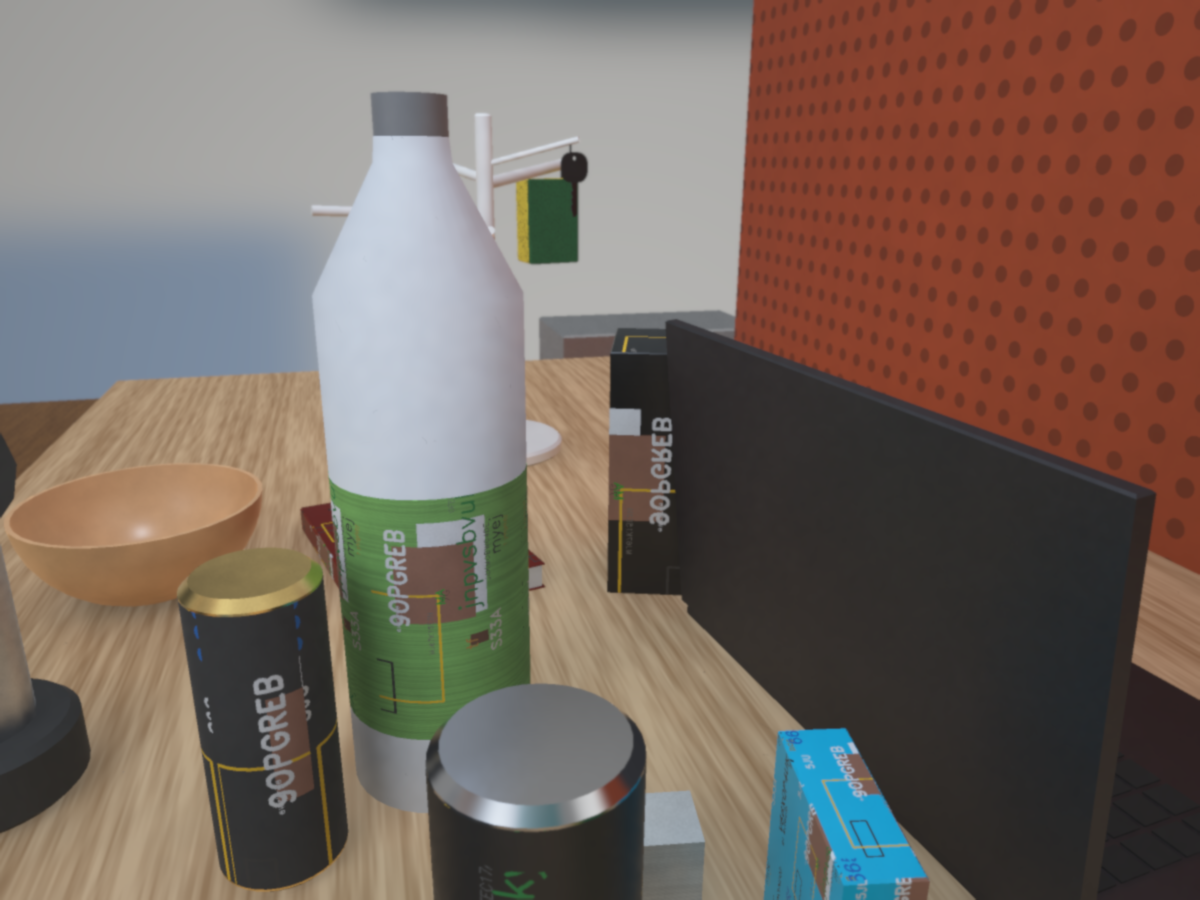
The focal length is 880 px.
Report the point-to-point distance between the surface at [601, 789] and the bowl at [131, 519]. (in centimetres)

~54.9 cm

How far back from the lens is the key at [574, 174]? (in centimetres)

~81.8 cm

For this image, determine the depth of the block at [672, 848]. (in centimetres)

~34.7 cm

